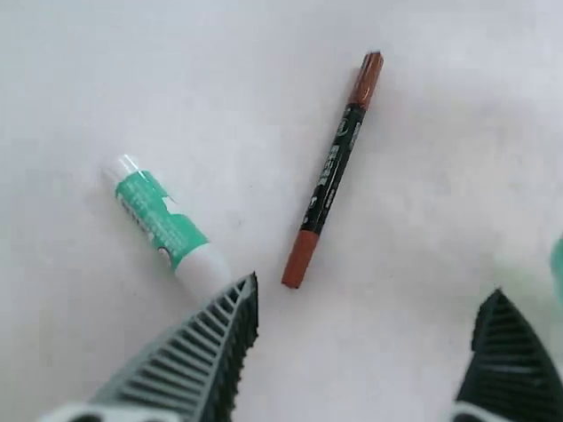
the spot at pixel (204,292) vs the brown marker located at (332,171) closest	the spot at pixel (204,292)
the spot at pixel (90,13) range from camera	9.7 in
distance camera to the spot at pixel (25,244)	7.1 in
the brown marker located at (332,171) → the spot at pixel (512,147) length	3.8 in
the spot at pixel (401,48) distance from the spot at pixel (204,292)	7.1 in
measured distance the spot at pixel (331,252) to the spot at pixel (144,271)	3.3 in
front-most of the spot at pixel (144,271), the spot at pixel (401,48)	the spot at pixel (144,271)
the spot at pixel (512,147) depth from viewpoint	8.2 in
